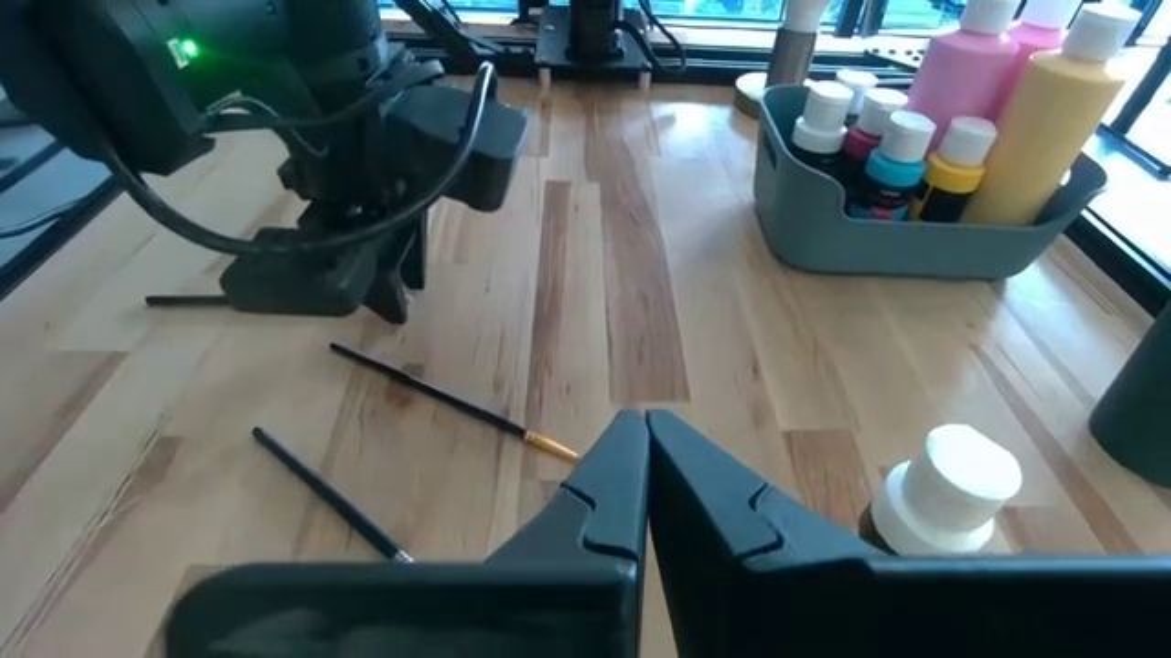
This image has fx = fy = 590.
With the gripper opened to 5 centimetres, will the small bottle at (891, 174) fit between the fingers? Yes or no?
Answer: Yes
Depth estimate for the small bottle at (891, 174), please.
Answer: 36.6 centimetres
I want to know how far the grey bin at (824, 240) is from the camera.
Answer: 37.9 centimetres
